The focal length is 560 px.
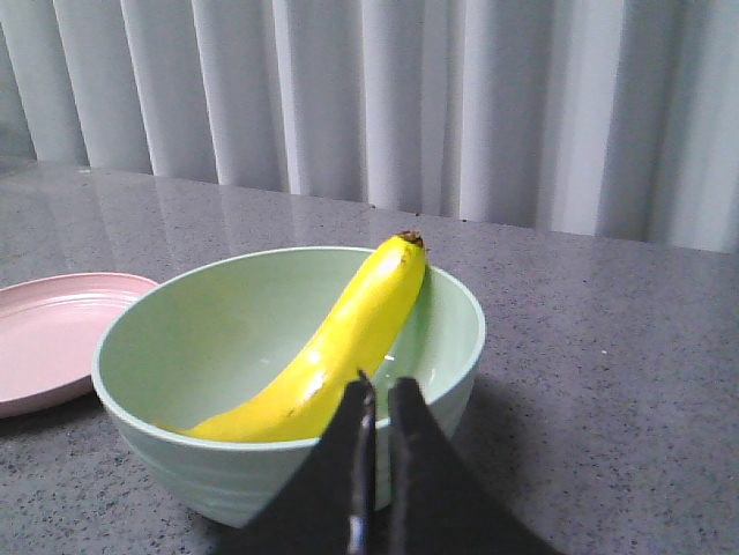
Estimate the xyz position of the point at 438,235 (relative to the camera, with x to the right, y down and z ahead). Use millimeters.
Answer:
(76, -36, 669)

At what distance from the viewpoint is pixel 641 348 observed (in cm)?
43.4

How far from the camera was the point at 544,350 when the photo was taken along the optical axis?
1.427ft

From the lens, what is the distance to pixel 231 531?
0.285 metres

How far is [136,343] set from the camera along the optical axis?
12.32 inches

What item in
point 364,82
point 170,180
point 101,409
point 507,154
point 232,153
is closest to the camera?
point 101,409

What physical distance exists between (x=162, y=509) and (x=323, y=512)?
27.5 centimetres

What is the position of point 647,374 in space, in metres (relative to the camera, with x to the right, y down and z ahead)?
(0.194, 0.077, 0.404)

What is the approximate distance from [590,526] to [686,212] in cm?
44.6

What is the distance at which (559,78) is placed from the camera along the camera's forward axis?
62.3 centimetres

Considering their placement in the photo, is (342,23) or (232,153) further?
(232,153)

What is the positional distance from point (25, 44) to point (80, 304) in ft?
2.286

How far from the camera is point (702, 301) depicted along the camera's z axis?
1.644ft

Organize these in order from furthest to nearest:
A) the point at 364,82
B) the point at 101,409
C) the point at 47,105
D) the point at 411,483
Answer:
1. the point at 47,105
2. the point at 364,82
3. the point at 101,409
4. the point at 411,483

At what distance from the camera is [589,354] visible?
42.9 centimetres

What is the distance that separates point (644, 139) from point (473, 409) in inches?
15.65

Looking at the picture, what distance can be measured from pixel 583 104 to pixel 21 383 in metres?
0.579

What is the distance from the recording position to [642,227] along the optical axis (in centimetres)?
65.5

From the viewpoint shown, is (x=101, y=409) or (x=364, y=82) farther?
(x=364, y=82)

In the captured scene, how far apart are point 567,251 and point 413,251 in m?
0.331

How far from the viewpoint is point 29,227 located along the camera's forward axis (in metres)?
0.741

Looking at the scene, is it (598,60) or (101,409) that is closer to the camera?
(101,409)

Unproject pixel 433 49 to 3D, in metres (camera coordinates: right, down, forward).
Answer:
(0.071, -0.257, 0.675)
